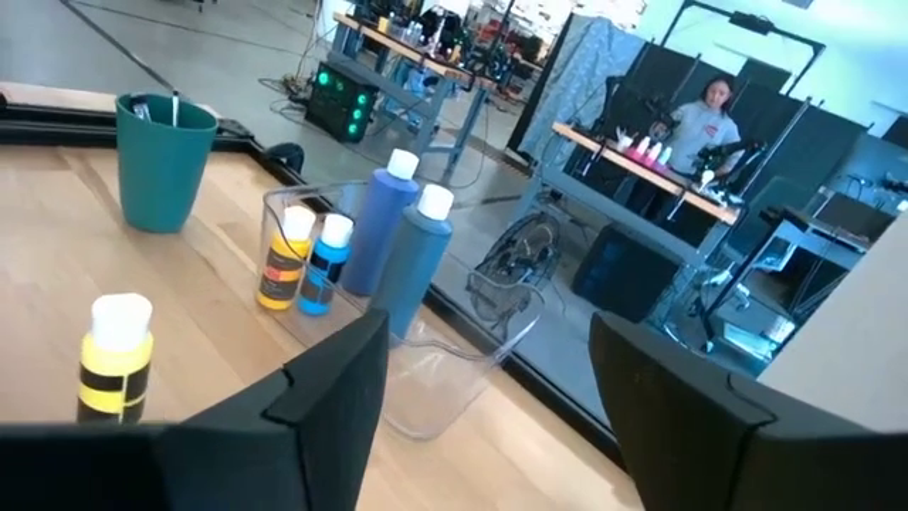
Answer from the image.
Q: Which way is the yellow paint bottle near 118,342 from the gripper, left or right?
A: Left.
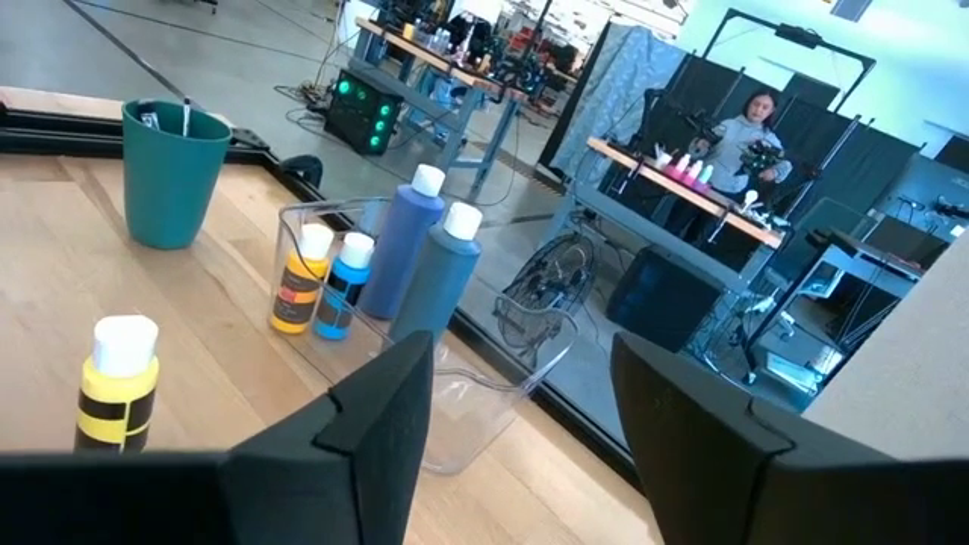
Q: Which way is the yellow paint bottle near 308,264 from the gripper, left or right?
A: Left.
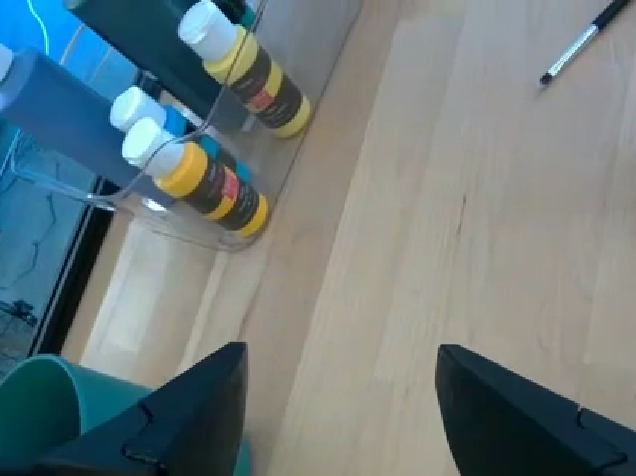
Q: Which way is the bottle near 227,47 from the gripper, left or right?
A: Left.
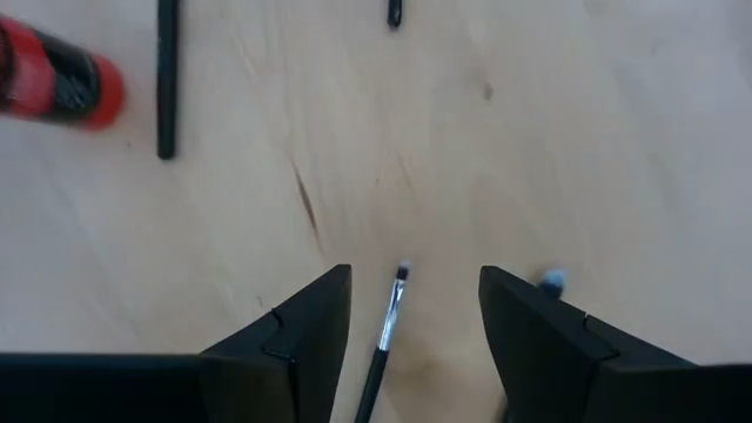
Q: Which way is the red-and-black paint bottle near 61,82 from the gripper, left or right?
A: Left.
